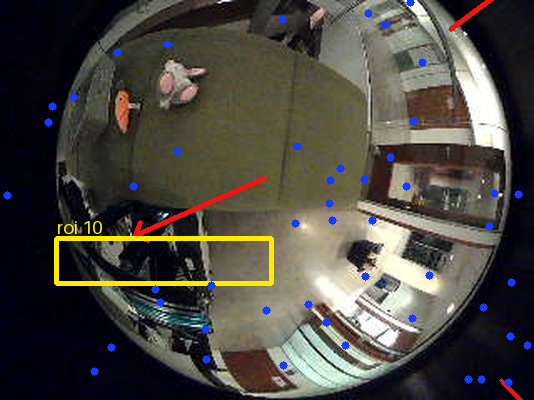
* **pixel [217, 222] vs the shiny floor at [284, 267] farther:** the shiny floor at [284, 267]
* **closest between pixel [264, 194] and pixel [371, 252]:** pixel [264, 194]
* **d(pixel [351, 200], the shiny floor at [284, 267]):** 38.4 inches
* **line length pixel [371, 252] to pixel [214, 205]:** 74.1 inches
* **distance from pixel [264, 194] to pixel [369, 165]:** 68.4 inches
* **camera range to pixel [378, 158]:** 57.7 inches
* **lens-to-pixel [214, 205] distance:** 14.9 inches
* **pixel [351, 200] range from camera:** 26.4 inches
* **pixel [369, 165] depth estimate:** 61.9 inches
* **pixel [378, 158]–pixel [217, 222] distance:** 78.0 inches
